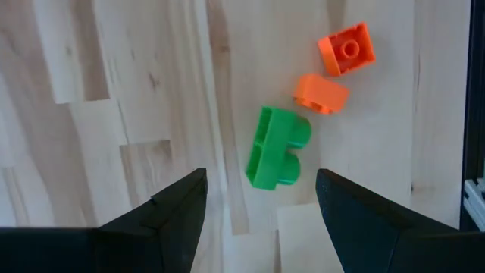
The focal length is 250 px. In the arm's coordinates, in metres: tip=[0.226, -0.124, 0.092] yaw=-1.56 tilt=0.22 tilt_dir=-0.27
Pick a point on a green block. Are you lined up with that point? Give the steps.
Green block: at (283, 132)
Spot straight below the gripper: (248, 143)
Error right in the picture ≈ 0.025 m
Error up in the picture ≈ 0.014 m
Picture right, in the arm's axes = (cos(yaw), sin(yaw)) = (cos(-1.56), sin(-1.56)) = (0.011, -1.000)
Picture up, in the arm's axes = (-sin(yaw), cos(yaw)) = (1.000, 0.011)
Move = error right × picture right + error up × picture up = 0.025 × (0.011, -1.000) + 0.014 × (1.000, 0.011) = (0.014, -0.025) m
Target = tip + move = (0.226, -0.124) + (0.014, -0.025) = (0.240, -0.149) m
Distance to move = √(0.014² + (-0.025)²) = 0.029 m
Lined up (within 0.02 m)? 0.029 ≥ 0.02, so no
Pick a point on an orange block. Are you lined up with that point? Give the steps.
Orange block: at (345, 46)
Spot straight below the gripper: (248, 143)
Error right in the picture ≈ 0.077 m
Error up in the picture ≈ 0.079 m
Picture right, in the arm's axes = (cos(yaw), sin(yaw)) = (cos(-1.56), sin(-1.56)) = (0.011, -1.000)
Picture up, in the arm's axes = (-sin(yaw), cos(yaw)) = (1.000, 0.011)
Move = error right × picture right + error up × picture up = 0.077 × (0.011, -1.000) + 0.079 × (1.000, 0.011) = (0.080, -0.076) m
Target = tip + move = (0.226, -0.124) + (0.080, -0.076) = (0.306, -0.200) m
Distance to move = √(0.080² + (-0.076)²) = 0.110 m
Lined up (within 0.02 m)? 0.110 ≥ 0.02, so no
